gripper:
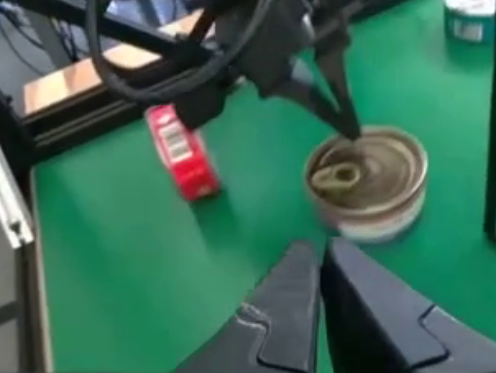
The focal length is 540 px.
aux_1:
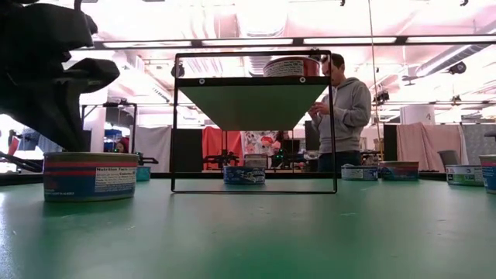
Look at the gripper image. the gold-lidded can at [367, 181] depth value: 39.3 centimetres
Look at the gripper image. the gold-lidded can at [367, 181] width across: 8.8 centimetres
